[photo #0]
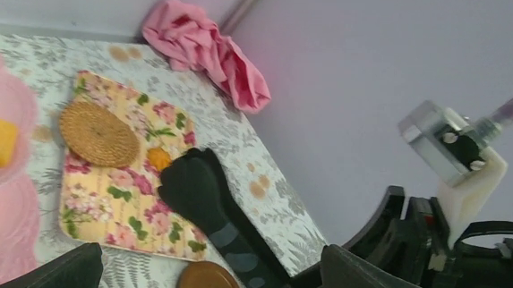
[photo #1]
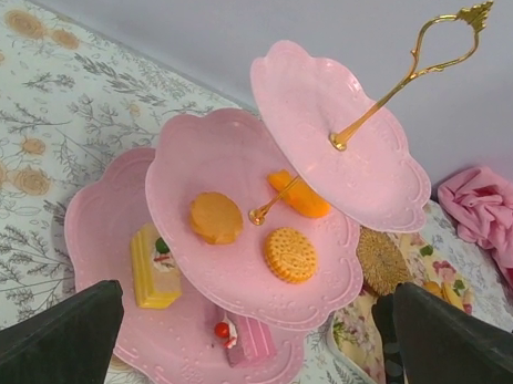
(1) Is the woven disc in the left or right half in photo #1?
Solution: right
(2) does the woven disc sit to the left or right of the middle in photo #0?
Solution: left
